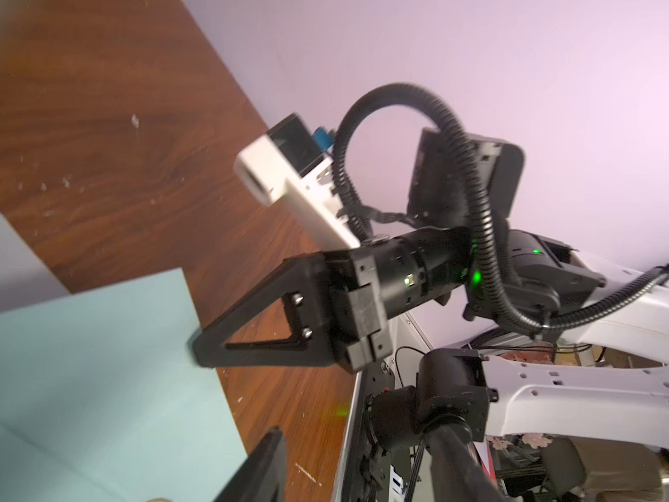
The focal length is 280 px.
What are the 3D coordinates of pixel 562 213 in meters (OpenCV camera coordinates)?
(0.382, -0.058, 0.445)

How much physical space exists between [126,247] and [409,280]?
195 mm

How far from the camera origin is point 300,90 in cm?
45.7

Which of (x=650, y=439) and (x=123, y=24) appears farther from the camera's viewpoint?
(x=123, y=24)

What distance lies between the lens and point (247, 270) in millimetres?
286

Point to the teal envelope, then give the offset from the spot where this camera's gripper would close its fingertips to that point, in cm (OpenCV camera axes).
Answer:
[86, 368], offset (-12.8, -0.4, 5.3)

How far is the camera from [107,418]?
14.7cm

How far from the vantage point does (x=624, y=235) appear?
1.427 feet

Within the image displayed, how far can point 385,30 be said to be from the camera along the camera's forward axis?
0.40 meters

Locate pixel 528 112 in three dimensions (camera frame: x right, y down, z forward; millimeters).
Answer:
(284, -187, 403)

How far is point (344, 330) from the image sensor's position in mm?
169

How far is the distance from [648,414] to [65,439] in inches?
16.25

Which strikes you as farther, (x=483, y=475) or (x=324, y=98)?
(x=324, y=98)

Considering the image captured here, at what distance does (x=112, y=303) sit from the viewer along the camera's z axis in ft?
0.50

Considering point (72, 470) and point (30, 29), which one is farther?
point (30, 29)

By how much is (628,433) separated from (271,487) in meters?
0.34

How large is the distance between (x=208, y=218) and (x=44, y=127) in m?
0.11

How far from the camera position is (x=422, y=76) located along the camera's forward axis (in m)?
0.42
